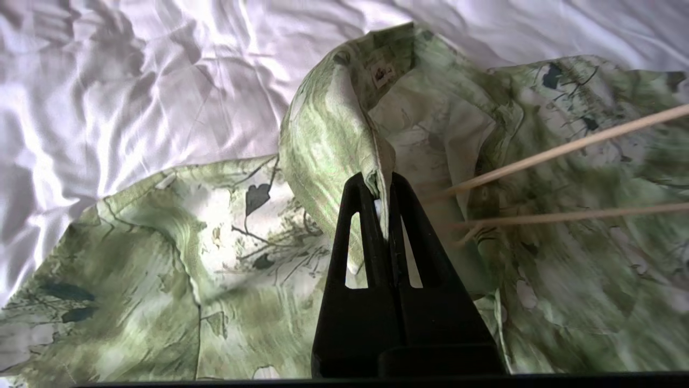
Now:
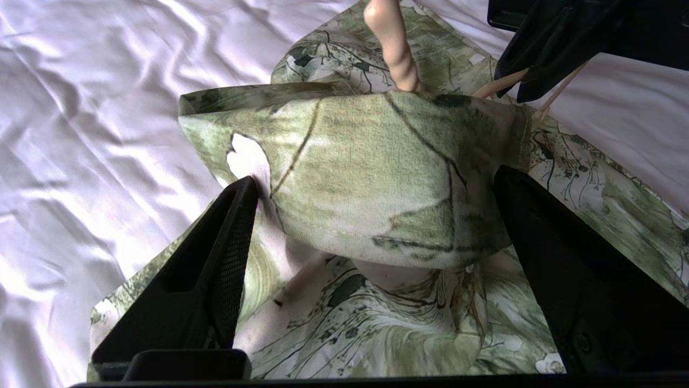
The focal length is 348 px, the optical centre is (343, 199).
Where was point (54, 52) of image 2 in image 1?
[286, 78]
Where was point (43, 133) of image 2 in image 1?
[264, 148]
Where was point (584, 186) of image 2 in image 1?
out of view
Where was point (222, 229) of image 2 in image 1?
on the gripper
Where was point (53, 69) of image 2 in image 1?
[282, 93]
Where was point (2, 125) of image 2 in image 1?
[237, 133]
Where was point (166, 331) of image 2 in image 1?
on the gripper
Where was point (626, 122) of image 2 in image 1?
out of view
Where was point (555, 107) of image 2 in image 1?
out of view
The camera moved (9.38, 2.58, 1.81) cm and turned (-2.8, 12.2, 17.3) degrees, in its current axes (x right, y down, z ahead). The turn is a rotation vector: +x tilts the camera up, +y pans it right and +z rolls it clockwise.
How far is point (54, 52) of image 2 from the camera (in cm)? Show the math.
Match in image 1: (286, 78)
Lens distortion: small
Corrected for the turn = (286, 78) rotated by (2.8, -12.2, -17.3) degrees = (165, 86)
Shift in x = 165 - 54 = 111 px
Pixels from centre = 165 - 343 = -178 px
Depth = (focal length * move right - pixels from centre * move ahead) / shift = (348 * 9.38 - (-178) * 1.81) / 111 = (3264.24 - (-322.18)) / 111 = 3586.42 / 111 = 32.3 cm
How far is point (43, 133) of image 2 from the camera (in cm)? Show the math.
Match in image 1: (264, 148)
Lens distortion: small
Corrected for the turn = (264, 148) rotated by (2.8, -12.2, -17.3) degrees = (165, 166)
Shift in x = 165 - 43 = 122 px
Pixels from centre = 165 - 343 = -178 px
Depth = (focal length * move right - pixels from centre * move ahead) / shift = (348 * 9.38 - (-178) * 1.81) / 122 = (3264.24 - (-322.18)) / 122 = 3586.42 / 122 = 29.4 cm
